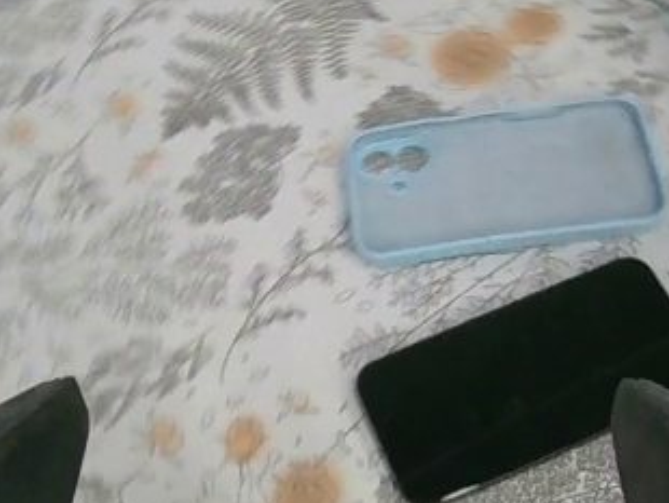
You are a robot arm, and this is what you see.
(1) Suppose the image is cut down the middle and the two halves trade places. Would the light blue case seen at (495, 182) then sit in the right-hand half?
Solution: No
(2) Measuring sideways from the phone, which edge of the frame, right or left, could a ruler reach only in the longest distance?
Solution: Left
